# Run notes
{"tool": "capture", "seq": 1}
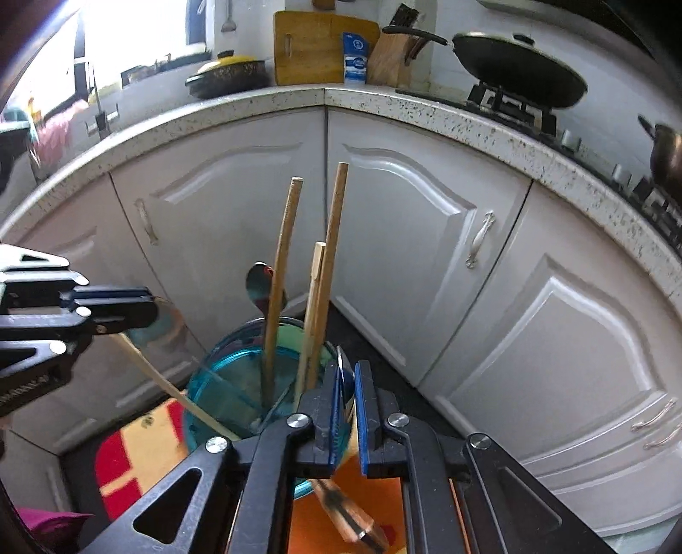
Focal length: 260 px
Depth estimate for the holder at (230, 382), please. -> Around 18.8 centimeters
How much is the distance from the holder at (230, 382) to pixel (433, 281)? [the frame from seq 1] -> Around 42.2 centimeters
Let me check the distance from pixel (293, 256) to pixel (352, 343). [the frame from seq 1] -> Around 35.8 centimeters
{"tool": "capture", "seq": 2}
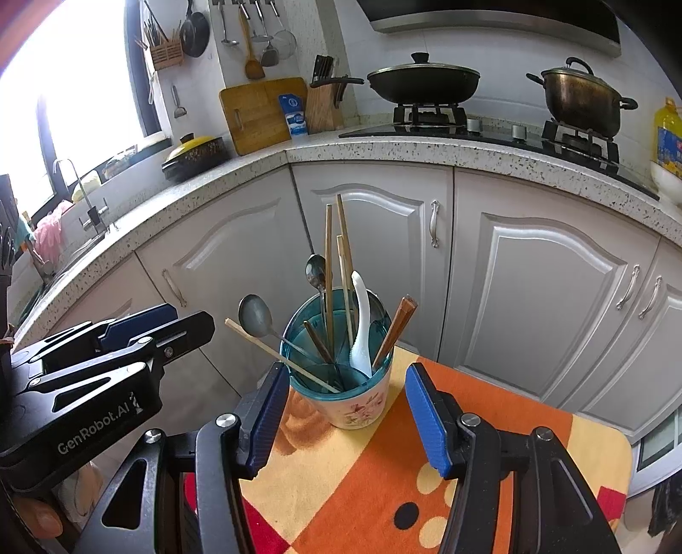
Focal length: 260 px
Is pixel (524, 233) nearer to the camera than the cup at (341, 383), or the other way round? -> The cup at (341, 383)
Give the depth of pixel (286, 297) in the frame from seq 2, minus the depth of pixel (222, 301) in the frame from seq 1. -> 17.3 centimeters
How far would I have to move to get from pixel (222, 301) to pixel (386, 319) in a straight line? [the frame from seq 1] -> Around 45.1 centimeters
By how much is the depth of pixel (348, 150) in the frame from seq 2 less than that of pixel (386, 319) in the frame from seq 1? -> 21.5 centimeters
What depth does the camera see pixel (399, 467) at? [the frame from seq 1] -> Around 6.3 centimeters
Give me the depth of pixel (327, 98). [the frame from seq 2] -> Around 75.7 centimeters
